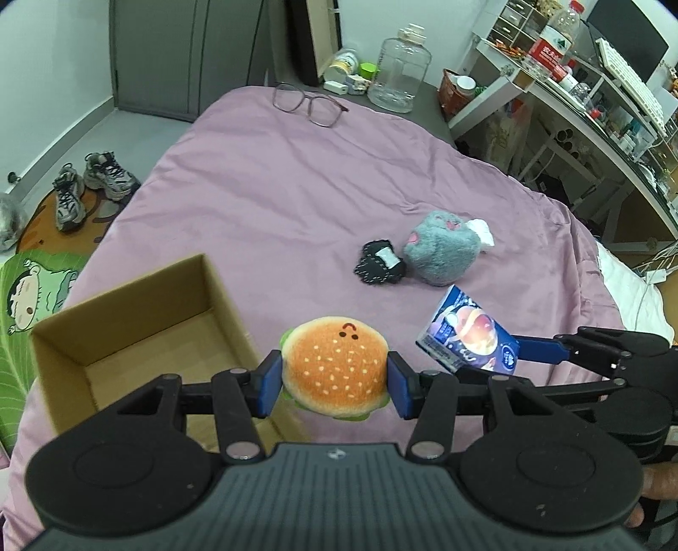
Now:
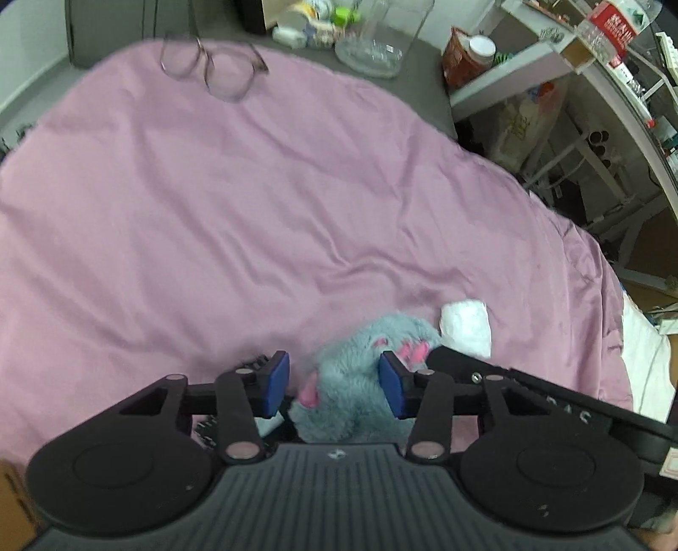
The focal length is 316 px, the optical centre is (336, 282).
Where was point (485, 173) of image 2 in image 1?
[475, 165]
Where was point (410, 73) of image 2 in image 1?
[418, 108]
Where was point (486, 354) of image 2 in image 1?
[491, 245]
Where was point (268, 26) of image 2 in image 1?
[320, 79]
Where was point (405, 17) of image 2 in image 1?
[414, 69]
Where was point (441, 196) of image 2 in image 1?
[452, 176]
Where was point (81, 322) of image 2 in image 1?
[278, 225]
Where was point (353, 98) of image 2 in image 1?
[393, 126]
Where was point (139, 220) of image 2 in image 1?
[301, 181]
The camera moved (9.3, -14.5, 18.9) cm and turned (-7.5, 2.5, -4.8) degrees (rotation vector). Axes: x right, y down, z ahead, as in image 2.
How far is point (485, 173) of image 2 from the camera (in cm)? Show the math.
Match in image 1: (475, 165)
Lens distortion: too large to triangulate
Depth ~ 34.6 cm
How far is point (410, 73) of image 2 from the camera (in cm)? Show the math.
Match in image 1: (418, 108)
Lens distortion: too large to triangulate
Depth ~ 48.0 cm
